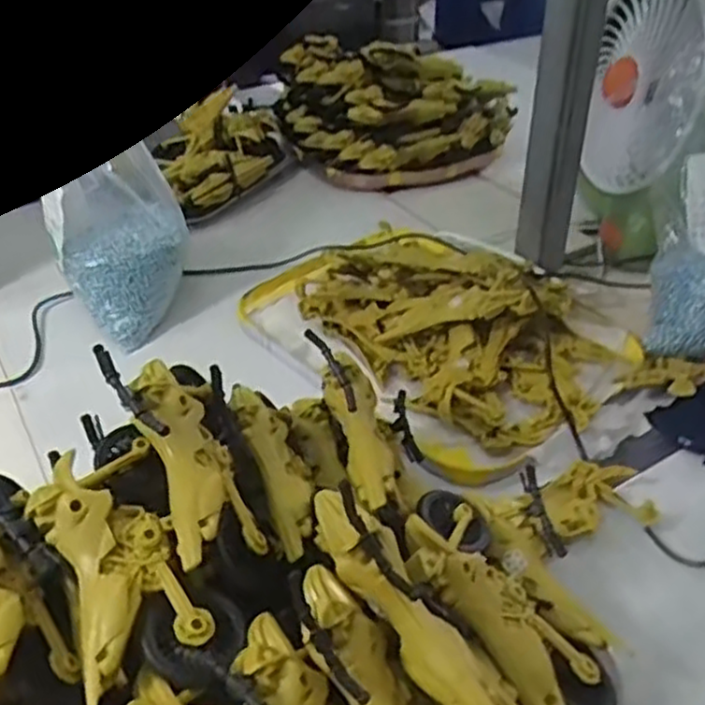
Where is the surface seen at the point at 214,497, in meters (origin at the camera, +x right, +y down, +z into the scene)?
(-0.055, 0.058, 0.298)

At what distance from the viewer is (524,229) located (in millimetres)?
595

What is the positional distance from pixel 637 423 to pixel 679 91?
0.243m

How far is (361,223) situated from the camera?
70.0cm

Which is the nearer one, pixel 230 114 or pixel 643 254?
pixel 643 254

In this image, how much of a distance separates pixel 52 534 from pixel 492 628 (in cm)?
18.2

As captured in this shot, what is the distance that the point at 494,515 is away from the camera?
0.371 metres

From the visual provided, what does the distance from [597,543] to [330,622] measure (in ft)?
0.666

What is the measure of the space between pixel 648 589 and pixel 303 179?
0.552m

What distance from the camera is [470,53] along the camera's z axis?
50.20 inches

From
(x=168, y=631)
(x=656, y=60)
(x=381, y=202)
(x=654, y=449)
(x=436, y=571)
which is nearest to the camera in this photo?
(x=168, y=631)

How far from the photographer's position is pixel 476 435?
1.541 ft

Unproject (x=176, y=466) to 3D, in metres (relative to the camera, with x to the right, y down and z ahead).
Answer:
(-0.072, 0.046, 0.303)

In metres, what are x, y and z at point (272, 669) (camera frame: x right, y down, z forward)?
(-0.028, 0.110, 0.258)

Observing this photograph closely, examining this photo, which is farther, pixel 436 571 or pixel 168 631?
pixel 436 571

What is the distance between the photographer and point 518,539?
36.4 centimetres

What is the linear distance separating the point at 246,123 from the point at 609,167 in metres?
0.364

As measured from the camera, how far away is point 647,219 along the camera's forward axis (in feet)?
2.002

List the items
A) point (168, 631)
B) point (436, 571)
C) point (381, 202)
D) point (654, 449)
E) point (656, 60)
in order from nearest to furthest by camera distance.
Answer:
point (168, 631) → point (436, 571) → point (654, 449) → point (656, 60) → point (381, 202)

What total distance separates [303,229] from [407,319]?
0.713 ft

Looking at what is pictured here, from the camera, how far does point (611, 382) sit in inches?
19.57

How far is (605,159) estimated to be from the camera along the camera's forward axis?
0.660m

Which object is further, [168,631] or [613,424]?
[613,424]
